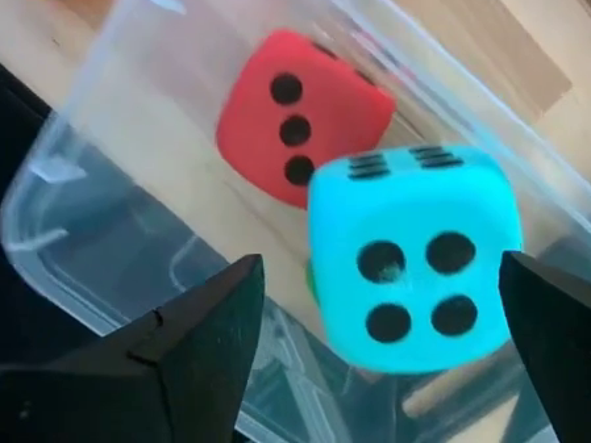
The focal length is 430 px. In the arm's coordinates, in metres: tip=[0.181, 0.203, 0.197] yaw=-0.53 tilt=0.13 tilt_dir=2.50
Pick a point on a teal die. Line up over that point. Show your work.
Teal die: at (412, 259)
Where the gripper would land: (397, 208)
Error right in the picture ≈ 0.007 m
Error up in the picture ≈ -0.019 m
Picture right, in the arm's axes = (cos(yaw), sin(yaw)) = (cos(-0.53), sin(-0.53)) = (0.863, -0.506)
Picture up, in the arm's axes = (-sin(yaw), cos(yaw)) = (0.506, 0.863)
Move = error right * picture right + error up * picture up = 0.007 * (0.863, -0.506) + (-0.019) * (0.506, 0.863) = (-0.004, -0.020) m
Target = tip + move = (0.181, 0.203) + (-0.004, -0.020) = (0.177, 0.183) m
Length of the move = sqrt((-0.004)^2 + (-0.020)^2) = 0.02040 m
Already lined up (within 0.02 m)? 0.02040 >= 0.02, so no
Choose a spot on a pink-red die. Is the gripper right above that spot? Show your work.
Pink-red die: at (300, 115)
Where the gripper would land: (397, 208)
Error right in the picture ≈ -0.053 m
Error up in the picture ≈ 0.023 m
Picture right, in the arm's axes = (cos(yaw), sin(yaw)) = (cos(-0.53), sin(-0.53)) = (0.863, -0.506)
Picture up, in the arm's axes = (-sin(yaw), cos(yaw)) = (0.506, 0.863)
Move = error right * picture right + error up * picture up = -0.053 * (0.863, -0.506) + 0.023 * (0.506, 0.863) = (-0.034, 0.047) m
Target = tip + move = (0.181, 0.203) + (-0.034, 0.047) = (0.147, 0.250) m
Length of the move = sqrt((-0.034)^2 + 0.047^2) = 0.058 m
Lined up (within 0.02 m)? 0.058 >= 0.02, so no
